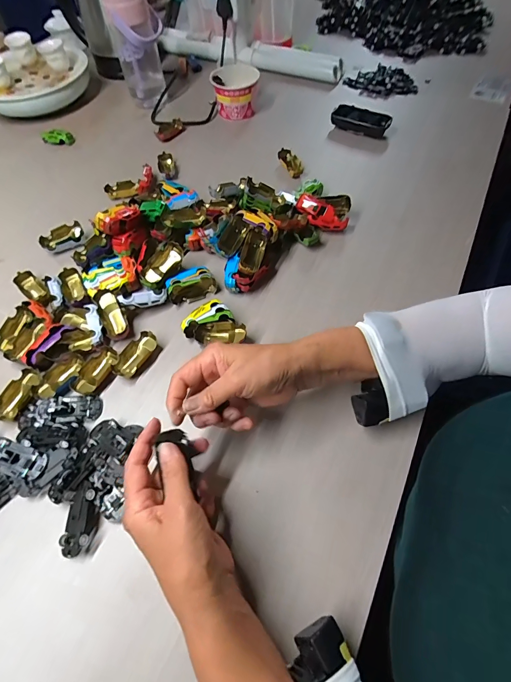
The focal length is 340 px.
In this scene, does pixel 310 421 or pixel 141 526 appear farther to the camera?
pixel 310 421

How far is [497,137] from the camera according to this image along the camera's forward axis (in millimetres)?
617

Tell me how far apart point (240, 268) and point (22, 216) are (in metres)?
0.40

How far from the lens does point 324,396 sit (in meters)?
0.38

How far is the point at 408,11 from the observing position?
0.64 meters

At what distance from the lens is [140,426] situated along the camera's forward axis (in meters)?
0.39

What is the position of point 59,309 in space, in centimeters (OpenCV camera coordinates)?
(-26.1, -4.2, 45.7)

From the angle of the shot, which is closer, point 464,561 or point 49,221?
point 464,561

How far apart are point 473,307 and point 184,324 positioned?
1.053 feet

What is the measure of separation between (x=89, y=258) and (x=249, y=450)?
1.164ft

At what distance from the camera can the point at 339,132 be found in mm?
630

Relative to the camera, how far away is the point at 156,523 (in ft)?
0.87

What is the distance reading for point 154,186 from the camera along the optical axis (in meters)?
0.57

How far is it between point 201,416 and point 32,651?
0.24 meters

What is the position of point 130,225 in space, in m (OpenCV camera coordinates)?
(-0.180, -0.166, 0.494)

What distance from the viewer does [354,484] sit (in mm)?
350

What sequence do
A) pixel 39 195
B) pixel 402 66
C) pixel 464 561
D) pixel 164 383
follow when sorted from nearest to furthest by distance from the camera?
pixel 464 561 < pixel 164 383 < pixel 39 195 < pixel 402 66

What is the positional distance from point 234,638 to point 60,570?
18.9cm

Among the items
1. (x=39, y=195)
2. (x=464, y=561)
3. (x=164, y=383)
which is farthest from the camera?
(x=39, y=195)

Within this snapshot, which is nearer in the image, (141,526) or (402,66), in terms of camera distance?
(141,526)

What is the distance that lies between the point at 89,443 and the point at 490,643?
0.36 metres

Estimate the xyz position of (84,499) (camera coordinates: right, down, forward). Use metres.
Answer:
(-0.166, 0.153, 0.333)

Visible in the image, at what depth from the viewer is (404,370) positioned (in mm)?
337
